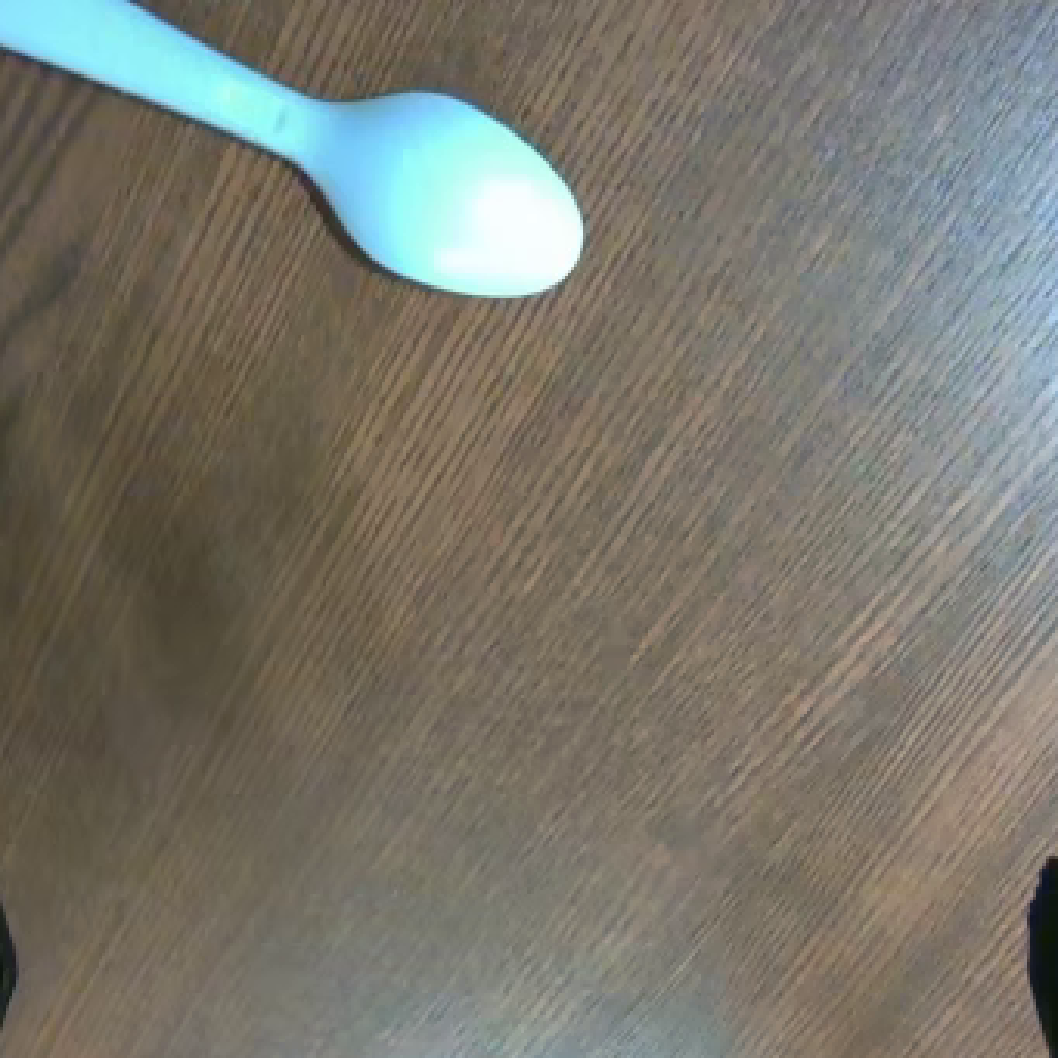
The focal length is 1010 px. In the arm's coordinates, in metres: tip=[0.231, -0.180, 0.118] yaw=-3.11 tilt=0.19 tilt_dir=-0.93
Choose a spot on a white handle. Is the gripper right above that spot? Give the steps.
White handle: pixel (147, 44)
Where the gripper would land: (563, 558)
Offset right in the picture ≈ -0.083 m
Offset up in the picture ≈ 0.102 m
Picture right, in the arm's axes = (cos(yaw), sin(yaw)) = (cos(-3.11), sin(-3.11)) = (-1.000, -0.032)
Picture up, in the arm's axes = (-sin(yaw), cos(yaw)) = (0.032, -1.000)
Move = offset right × picture right + offset up × picture up = -0.083 × (-1.000, -0.032) + 0.102 × (0.032, -1.000) = (0.086, -0.099) m
Target = tip + move = (0.231, -0.180) + (0.086, -0.099) = (0.317, -0.279) m
Length of the move = √(0.086² + (-0.099)²) = 0.131 m
Lined up (within 0.02 m)? 0.131 ≥ 0.02, so no
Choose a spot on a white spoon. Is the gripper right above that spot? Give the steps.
White spoon: pixel (451, 200)
Where the gripper would land: (563, 558)
Offset right in the picture ≈ -0.023 m
Offset up in the picture ≈ 0.073 m
Picture right, in the arm's axes = (cos(yaw), sin(yaw)) = (cos(-3.11), sin(-3.11)) = (-1.000, -0.032)
Picture up, in the arm's axes = (-sin(yaw), cos(yaw)) = (0.032, -1.000)
Move = offset right × picture right + offset up × picture up = -0.023 × (-1.000, -0.032) + 0.073 × (0.032, -1.000) = (0.025, -0.072) m
Target = tip + move = (0.231, -0.180) + (0.025, -0.072) = (0.256, -0.252) m
Length of the move = √(0.025² + (-0.072)²) = 0.076 m
Lined up (within 0.02 m)? 0.076 ≥ 0.02, so no
